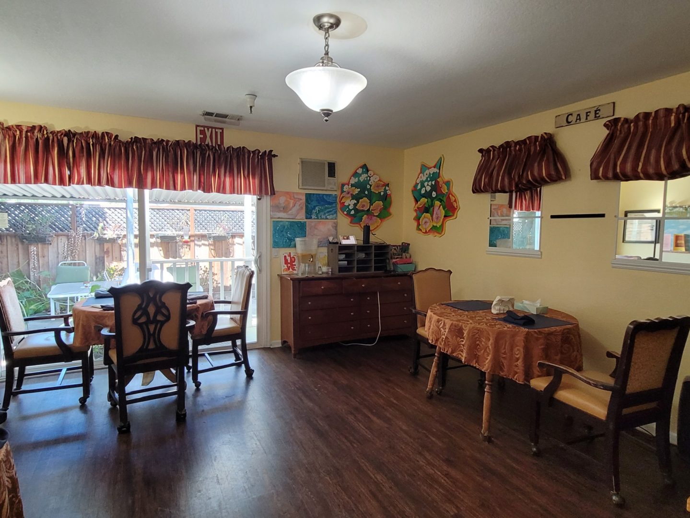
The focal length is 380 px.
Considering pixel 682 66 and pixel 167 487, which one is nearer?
pixel 167 487

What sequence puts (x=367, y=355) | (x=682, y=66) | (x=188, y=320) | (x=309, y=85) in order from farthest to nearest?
(x=367, y=355) > (x=188, y=320) > (x=682, y=66) > (x=309, y=85)

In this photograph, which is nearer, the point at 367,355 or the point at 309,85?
the point at 309,85

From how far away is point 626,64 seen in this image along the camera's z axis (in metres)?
2.40

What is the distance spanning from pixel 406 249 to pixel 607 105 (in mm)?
2630

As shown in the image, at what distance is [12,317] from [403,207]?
4147 mm

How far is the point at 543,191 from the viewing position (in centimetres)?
341

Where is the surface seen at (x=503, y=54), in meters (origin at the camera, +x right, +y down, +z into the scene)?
(0.96, -1.23, 2.32)

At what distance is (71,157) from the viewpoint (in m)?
3.41

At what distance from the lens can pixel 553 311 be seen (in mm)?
3051

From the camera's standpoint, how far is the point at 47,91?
301 centimetres

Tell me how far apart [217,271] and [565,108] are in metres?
3.81

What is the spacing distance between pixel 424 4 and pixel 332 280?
2.83 metres

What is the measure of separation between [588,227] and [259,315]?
132 inches

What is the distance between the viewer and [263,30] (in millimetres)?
2051

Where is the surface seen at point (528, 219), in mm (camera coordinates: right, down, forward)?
(1694, -368, 3553)

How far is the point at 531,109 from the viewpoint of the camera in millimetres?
3324

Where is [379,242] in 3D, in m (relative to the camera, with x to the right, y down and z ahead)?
(0.44, -0.21, 4.95)

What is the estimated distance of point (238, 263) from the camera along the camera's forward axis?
450 centimetres

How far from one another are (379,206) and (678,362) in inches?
135

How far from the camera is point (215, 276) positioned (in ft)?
14.7

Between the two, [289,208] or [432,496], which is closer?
[432,496]

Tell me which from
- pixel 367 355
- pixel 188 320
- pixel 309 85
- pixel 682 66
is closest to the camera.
pixel 309 85
